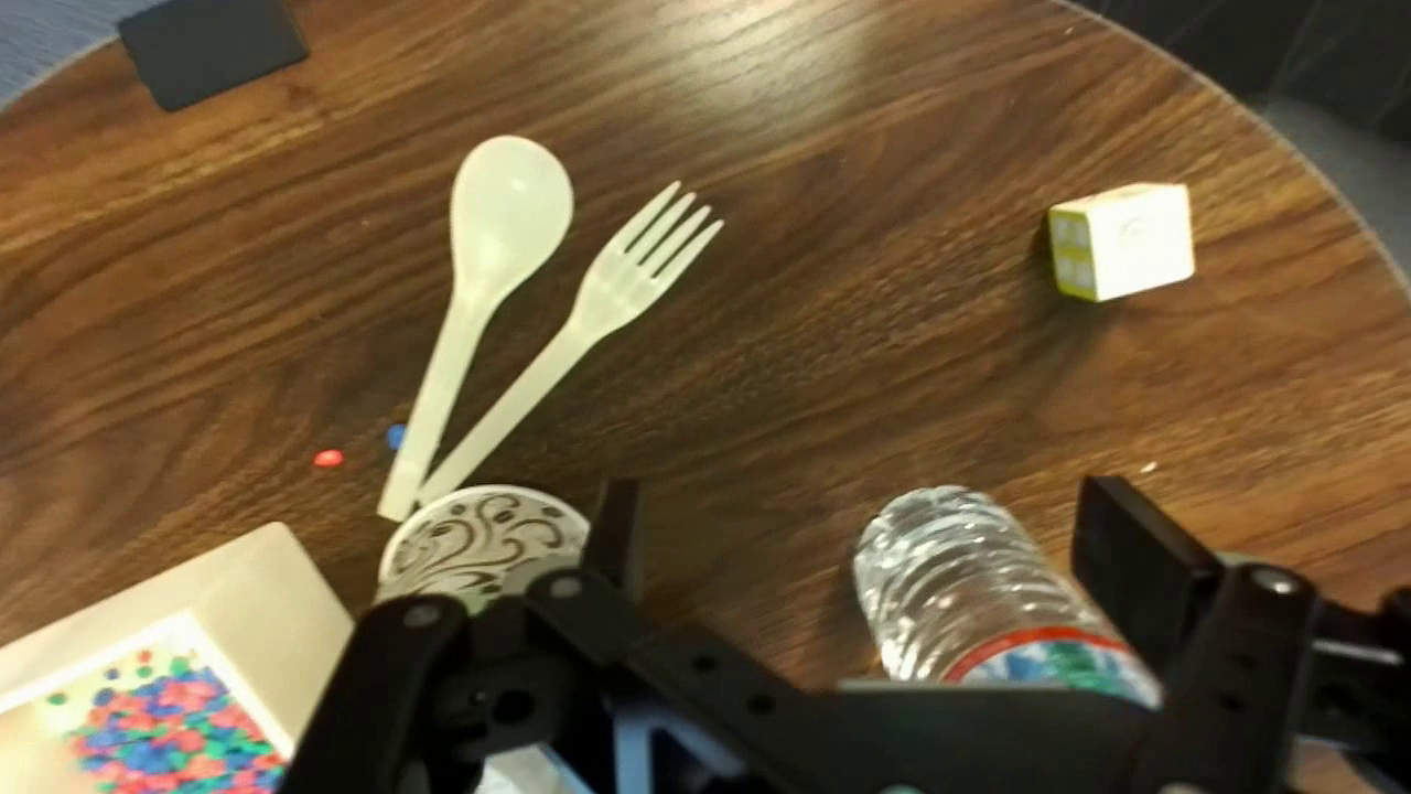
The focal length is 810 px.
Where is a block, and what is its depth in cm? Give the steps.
Pixel: (1119, 229)
Edge pixels: (1110, 191), (1136, 291)
Span in pixels = sqrt((1136 - 1110)^2 + (291 - 191)^2) = 103 px
Physical span ≈ 3.3 cm
Distance from the camera = focal length * physical span / span in pixels = 810 * 3.3 / 103 = 26.0 cm
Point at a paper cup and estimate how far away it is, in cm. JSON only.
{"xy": [497, 533], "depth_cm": 27.4}
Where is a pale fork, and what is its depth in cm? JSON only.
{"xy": [644, 257], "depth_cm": 27.4}
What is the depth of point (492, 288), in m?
0.270
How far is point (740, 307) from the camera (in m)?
0.282
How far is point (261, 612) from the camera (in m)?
0.270
